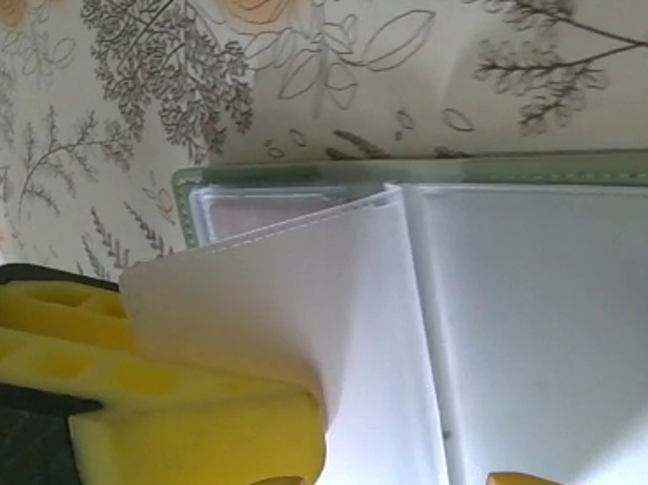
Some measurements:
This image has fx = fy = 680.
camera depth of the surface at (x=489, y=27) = 12 centimeters
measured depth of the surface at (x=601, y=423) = 11 centimeters
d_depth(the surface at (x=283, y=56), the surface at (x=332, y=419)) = 3 centimeters
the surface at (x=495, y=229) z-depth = 12 centimeters
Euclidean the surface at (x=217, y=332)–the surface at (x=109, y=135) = 14 centimeters
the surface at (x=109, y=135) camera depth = 24 centimeters
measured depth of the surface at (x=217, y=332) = 12 centimeters
